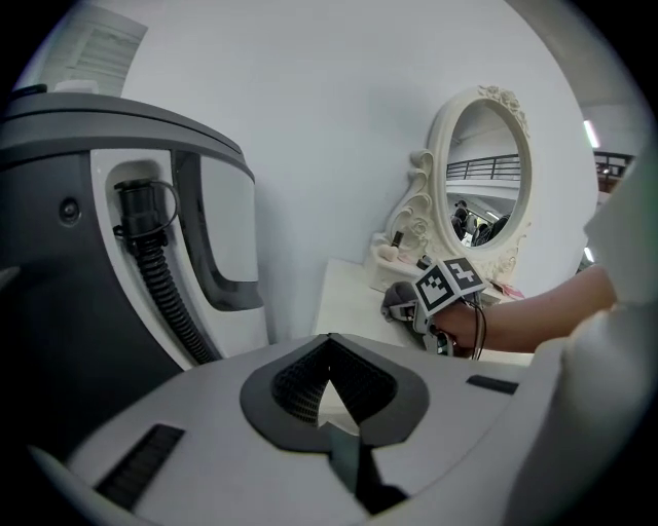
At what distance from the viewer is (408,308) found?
10.63 inches

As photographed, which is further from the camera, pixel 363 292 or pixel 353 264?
pixel 353 264

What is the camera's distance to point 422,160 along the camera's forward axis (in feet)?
1.200

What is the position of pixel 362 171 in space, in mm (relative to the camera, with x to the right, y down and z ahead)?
(104, -273, 429)

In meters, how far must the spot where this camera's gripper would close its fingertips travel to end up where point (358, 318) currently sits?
0.221

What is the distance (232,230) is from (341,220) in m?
0.349

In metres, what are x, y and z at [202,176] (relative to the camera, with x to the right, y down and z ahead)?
(-0.140, -0.094, 0.131)

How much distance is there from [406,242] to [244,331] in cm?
51.1

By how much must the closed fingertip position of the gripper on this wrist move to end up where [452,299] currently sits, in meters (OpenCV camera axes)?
(0.159, -0.001, 0.063)

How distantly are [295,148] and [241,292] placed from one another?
0.432 meters

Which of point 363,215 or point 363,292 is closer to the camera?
point 363,292

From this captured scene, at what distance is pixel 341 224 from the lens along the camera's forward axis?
0.508 m

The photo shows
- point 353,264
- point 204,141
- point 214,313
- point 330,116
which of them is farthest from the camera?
point 353,264

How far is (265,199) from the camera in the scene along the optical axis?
488mm

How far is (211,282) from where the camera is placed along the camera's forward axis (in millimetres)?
180

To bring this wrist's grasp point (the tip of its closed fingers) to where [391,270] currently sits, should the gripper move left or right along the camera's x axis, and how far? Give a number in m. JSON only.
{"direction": "right", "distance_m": 0.156}

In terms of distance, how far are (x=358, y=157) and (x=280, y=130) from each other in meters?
0.255

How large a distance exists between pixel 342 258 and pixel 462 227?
0.458 m

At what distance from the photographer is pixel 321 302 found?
0.332 metres

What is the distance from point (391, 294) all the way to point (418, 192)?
1.039 ft

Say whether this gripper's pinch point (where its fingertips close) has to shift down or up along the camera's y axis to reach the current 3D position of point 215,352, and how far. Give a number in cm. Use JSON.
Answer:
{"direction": "down", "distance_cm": 9.5}

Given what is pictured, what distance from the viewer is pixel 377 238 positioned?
47.6 cm

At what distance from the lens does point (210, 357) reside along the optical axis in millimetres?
182

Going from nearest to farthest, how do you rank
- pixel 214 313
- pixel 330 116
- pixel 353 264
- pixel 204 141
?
pixel 204 141, pixel 214 313, pixel 330 116, pixel 353 264

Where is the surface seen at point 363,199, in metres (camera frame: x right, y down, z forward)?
(0.111, -0.193, 0.467)

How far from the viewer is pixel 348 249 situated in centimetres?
54.3
